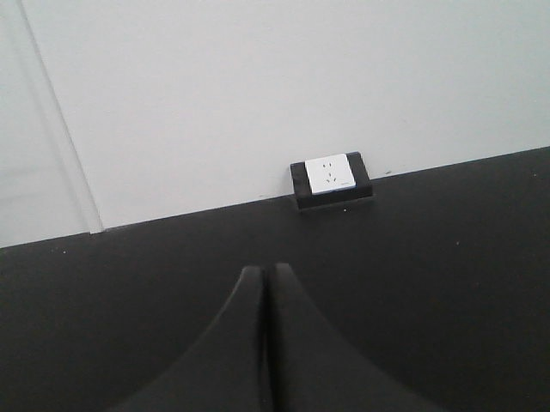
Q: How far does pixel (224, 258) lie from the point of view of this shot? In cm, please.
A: 67.3 centimetres
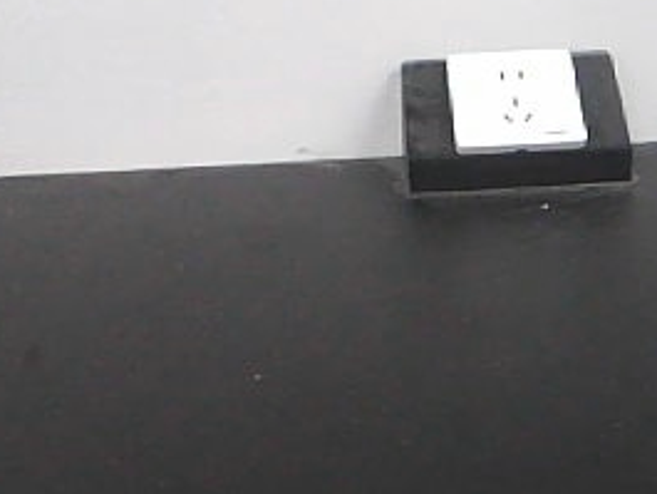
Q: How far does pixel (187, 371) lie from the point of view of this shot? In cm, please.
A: 54.8 centimetres
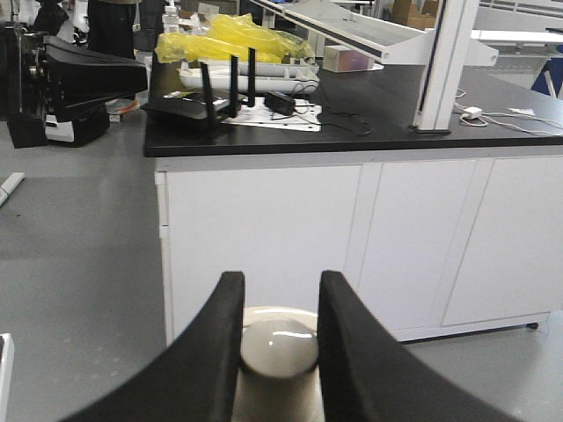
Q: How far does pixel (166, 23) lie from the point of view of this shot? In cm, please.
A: 182.6 centimetres
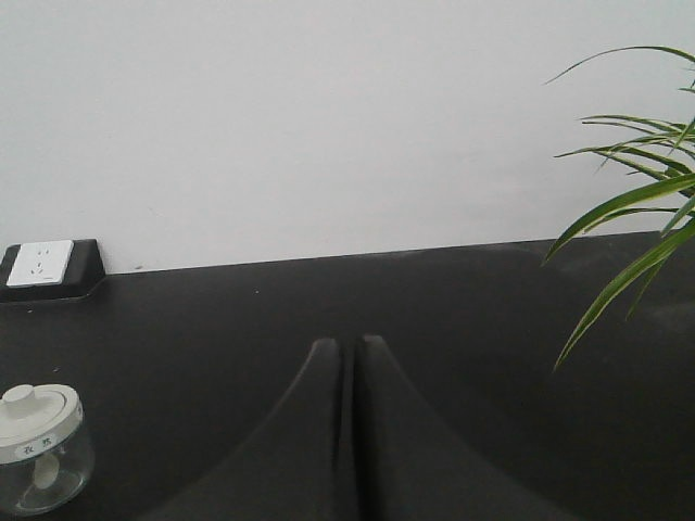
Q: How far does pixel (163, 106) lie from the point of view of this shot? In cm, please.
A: 84.4 centimetres
